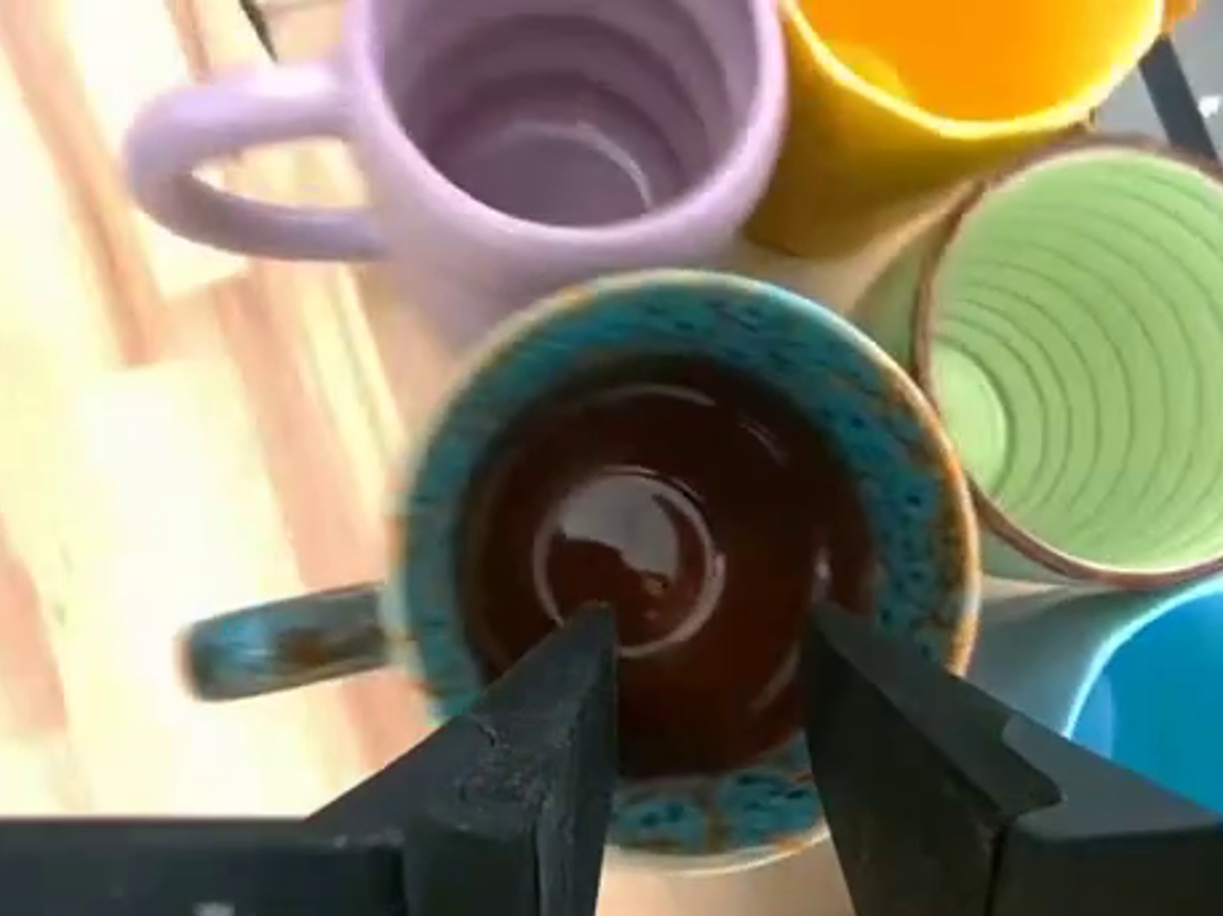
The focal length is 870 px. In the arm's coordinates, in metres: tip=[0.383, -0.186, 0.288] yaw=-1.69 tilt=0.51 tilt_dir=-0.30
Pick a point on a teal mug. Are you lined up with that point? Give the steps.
Teal mug: pixel (714, 818)
Going straight down, the gripper lands at: (597, 615)
Error right in the picture ≈ 0.007 m
Error up in the picture ≈ -0.032 m
Picture right, in the arm's axes = (cos(yaw), sin(yaw)) = (cos(-1.69), sin(-1.69)) = (-0.119, -0.993)
Picture up, in the arm's axes = (-sin(yaw), cos(yaw)) = (0.993, -0.119)
Move = error right · picture right + error up · picture up = 0.007 · (-0.119, -0.993) + (-0.032) · (0.993, -0.119) = (-0.033, -0.003) m
Goal = tip + move = (0.383, -0.186) + (-0.033, -0.003) = (0.350, -0.189) m
Length of the move = √((-0.033)² + (-0.003)²) = 0.033 m
Lined up (within 0.02 m)? 0.033 ≥ 0.02, so no
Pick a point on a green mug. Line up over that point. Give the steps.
Green mug: pixel (1125, 329)
Going straight down, the gripper lands at: (597, 615)
Error right in the picture ≈ 0.107 m
Error up in the picture ≈ 0.065 m
Picture right, in the arm's axes = (cos(yaw), sin(yaw)) = (cos(-1.69), sin(-1.69)) = (-0.119, -0.993)
Picture up, in the arm's axes = (-sin(yaw), cos(yaw)) = (0.993, -0.119)
Move = error right · picture right + error up · picture up = 0.107 · (-0.119, -0.993) + 0.065 · (0.993, -0.119) = (0.052, -0.114) m
Goal = tip + move = (0.383, -0.186) + (0.052, -0.114) = (0.435, -0.300) m
Length of the move = √(0.052² + (-0.114)²) = 0.125 m
Lined up before the move (within 0.02 m)? 0.125 ≥ 0.02, so no
